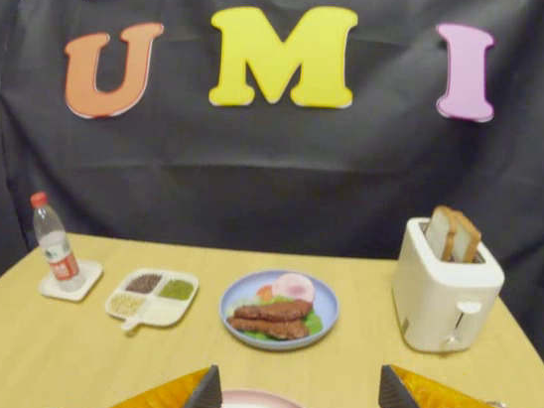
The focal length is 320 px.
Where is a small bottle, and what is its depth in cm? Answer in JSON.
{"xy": [50, 230], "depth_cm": 41.9}
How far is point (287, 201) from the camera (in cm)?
79.1
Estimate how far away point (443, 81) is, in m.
0.657
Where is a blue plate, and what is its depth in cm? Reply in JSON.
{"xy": [239, 295], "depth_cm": 57.1}
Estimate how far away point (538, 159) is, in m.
0.721
